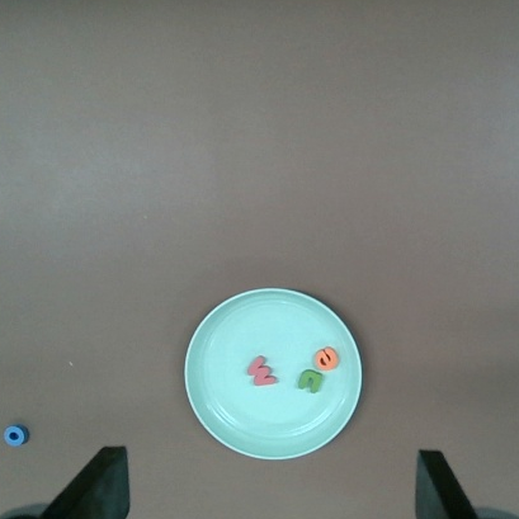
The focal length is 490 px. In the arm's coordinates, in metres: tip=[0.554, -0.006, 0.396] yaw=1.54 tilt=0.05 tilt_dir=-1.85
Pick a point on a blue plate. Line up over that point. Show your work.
Blue plate: pixel (278, 420)
Going straight down, the gripper lands at: (312, 301)
Error right in the picture ≈ -0.042 m
Error up in the picture ≈ -0.143 m
Picture right, in the arm's axes = (cos(yaw), sin(yaw)) = (cos(1.54), sin(1.54)) = (0.031, 1.000)
Picture up, in the arm's axes = (-sin(yaw), cos(yaw)) = (-1.000, 0.031)
Move = error right · picture right + error up · picture up = -0.042 · (0.031, 1.000) + (-0.143) · (-1.000, 0.031) = (0.142, -0.046) m
New position = tip + move = (0.554, -0.006) + (0.142, -0.046) = (0.696, -0.052) m
Length of the move = √(0.142² + (-0.046)²) = 0.149 m
Lined up before the move (within 0.02 m)? 0.149 ≥ 0.02, so no
